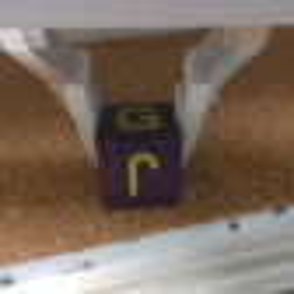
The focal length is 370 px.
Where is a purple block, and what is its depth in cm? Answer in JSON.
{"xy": [138, 145], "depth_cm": 15.5}
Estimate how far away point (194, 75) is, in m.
0.144
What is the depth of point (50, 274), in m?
0.148
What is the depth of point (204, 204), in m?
0.163
